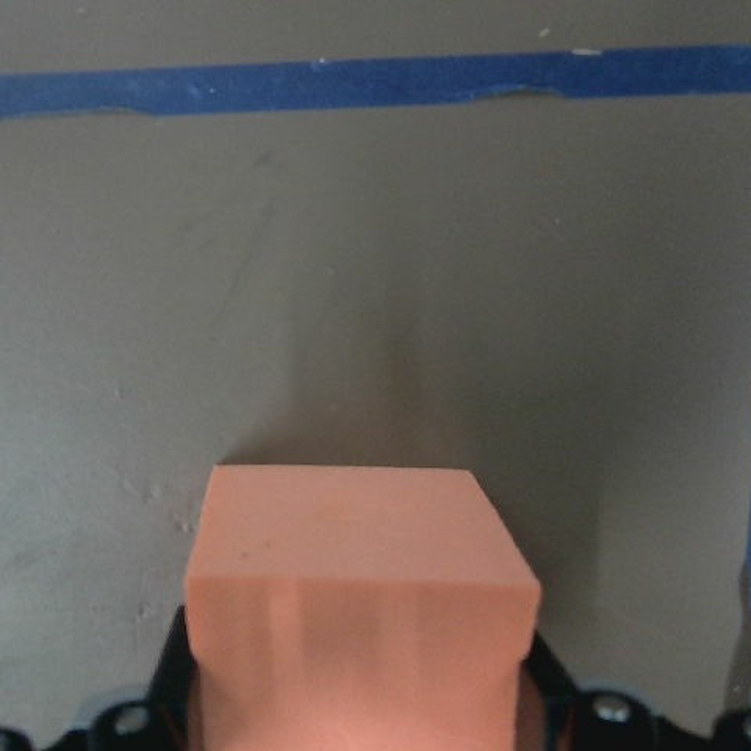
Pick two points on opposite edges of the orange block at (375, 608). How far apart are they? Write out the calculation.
True size ≈ 5.9 cm
Edge pixels: (186, 608), (535, 608)
Size in the image = 535 - 186 = 349 px
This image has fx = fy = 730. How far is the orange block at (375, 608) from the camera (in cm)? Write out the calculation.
Depth = focal length × true size / size in the image = 730 × 5.9 / 349 = 12.3 cm
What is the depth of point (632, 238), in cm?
16.4
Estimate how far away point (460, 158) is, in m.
0.161
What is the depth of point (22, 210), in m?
0.166
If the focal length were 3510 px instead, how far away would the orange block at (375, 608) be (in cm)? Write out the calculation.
Depth = focal length × true size / size in the image = 3510 × 5.9 / 349 = 59.3 cm
